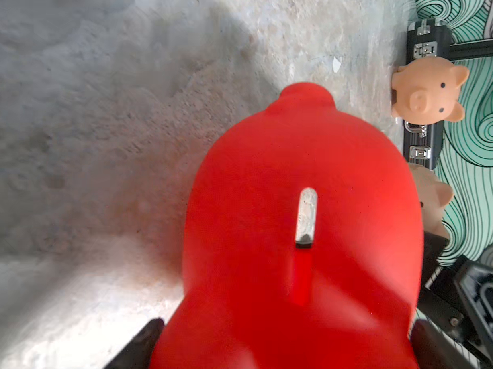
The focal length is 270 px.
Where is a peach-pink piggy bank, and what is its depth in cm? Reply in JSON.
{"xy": [428, 81], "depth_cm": 43.0}
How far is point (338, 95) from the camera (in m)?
0.289
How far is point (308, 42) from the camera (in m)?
0.228
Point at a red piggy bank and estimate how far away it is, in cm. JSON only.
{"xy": [318, 350], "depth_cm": 7.7}
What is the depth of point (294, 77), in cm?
21.5
